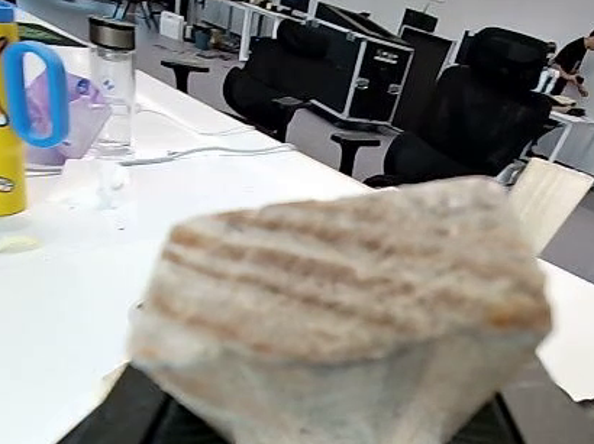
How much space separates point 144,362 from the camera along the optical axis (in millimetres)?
60

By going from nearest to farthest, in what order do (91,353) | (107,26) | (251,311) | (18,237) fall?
1. (251,311)
2. (91,353)
3. (18,237)
4. (107,26)

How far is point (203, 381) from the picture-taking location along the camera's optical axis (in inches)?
2.27

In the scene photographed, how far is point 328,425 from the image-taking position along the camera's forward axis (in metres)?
0.061

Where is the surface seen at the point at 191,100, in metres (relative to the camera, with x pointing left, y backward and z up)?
(0.260, -1.196, 0.297)

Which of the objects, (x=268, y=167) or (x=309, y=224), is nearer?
(x=309, y=224)

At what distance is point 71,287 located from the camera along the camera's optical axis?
44.2cm

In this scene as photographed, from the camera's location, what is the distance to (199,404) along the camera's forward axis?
2.47 inches

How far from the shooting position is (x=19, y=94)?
0.493 m

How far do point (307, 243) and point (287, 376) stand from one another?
0.018 m

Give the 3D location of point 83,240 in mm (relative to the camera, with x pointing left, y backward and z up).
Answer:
(241, -522, -24)

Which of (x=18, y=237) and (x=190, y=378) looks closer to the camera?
(x=190, y=378)

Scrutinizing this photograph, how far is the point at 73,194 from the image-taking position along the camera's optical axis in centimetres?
61.7

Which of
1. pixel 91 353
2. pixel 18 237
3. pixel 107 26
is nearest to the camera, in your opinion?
pixel 91 353

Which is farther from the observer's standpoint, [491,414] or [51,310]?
[51,310]

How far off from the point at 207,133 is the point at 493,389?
96.6 centimetres

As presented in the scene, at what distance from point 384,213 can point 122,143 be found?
795 millimetres

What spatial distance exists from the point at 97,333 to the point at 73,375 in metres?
0.052

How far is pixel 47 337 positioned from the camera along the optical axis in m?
0.376

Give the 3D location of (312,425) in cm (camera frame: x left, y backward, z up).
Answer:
(-0.2, -6.2, -3.0)

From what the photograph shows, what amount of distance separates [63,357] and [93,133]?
0.439m

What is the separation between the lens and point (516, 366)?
0.054m

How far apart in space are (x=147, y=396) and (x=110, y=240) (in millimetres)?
508
